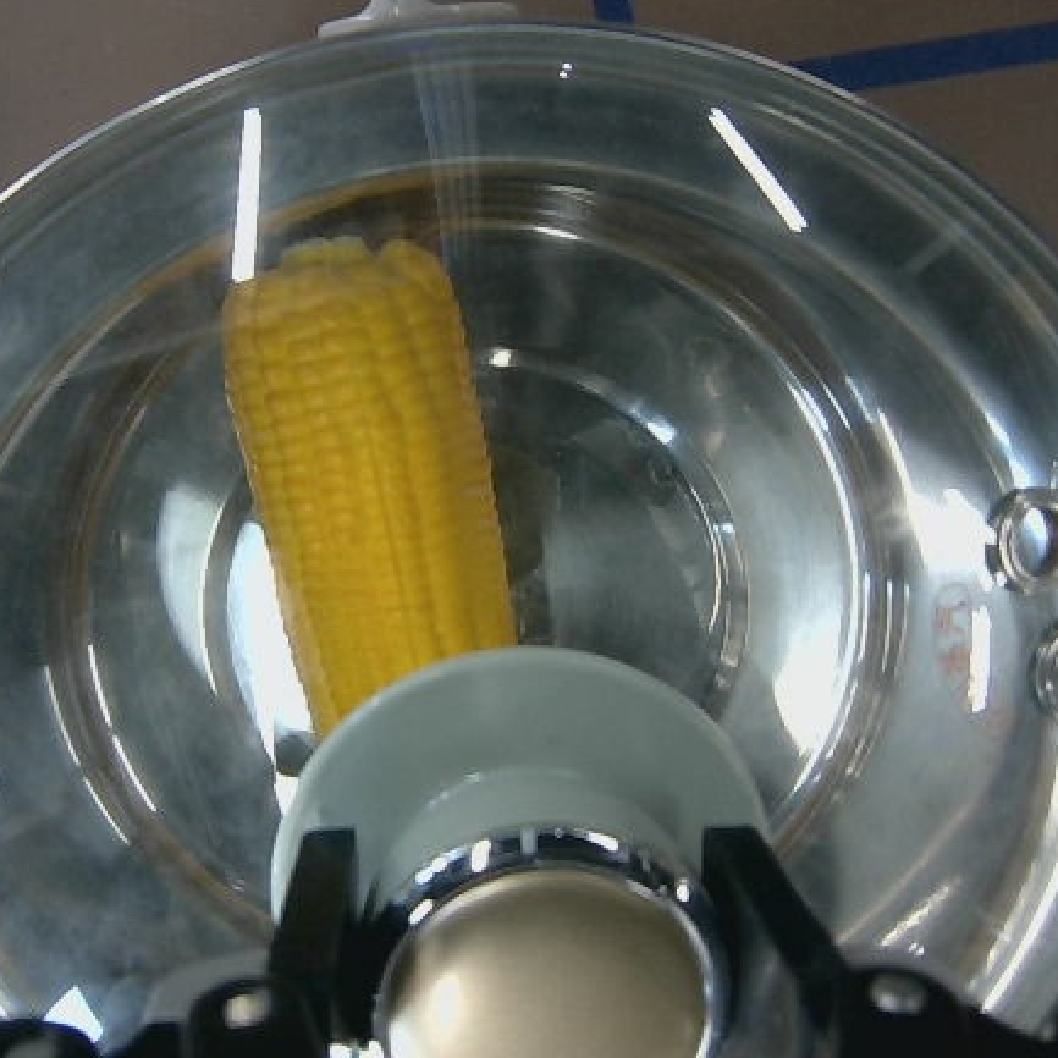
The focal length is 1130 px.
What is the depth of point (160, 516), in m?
0.266
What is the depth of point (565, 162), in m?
0.194
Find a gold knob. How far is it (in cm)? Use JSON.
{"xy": [553, 973], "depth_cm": 13.1}
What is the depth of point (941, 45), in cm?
29.7
